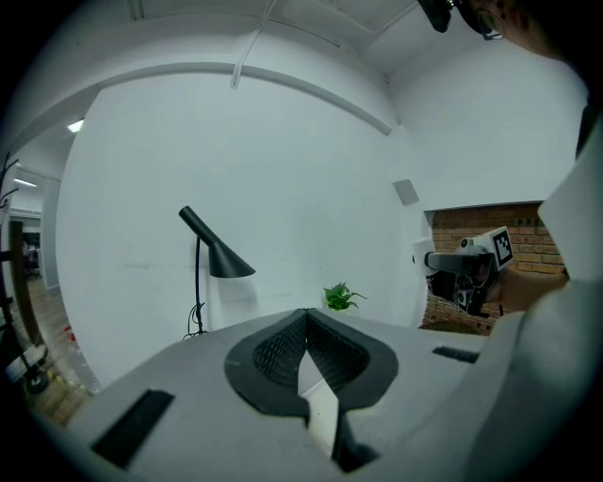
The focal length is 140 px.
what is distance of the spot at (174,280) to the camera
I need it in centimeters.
about 46.0 centimeters

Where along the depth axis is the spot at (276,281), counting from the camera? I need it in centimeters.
about 64.0 centimeters

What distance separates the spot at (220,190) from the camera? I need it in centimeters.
about 53.5 centimeters

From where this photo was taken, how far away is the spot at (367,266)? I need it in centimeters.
about 87.7 centimeters

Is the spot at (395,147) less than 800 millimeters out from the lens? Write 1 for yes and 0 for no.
0

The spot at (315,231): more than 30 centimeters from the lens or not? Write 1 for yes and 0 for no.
1

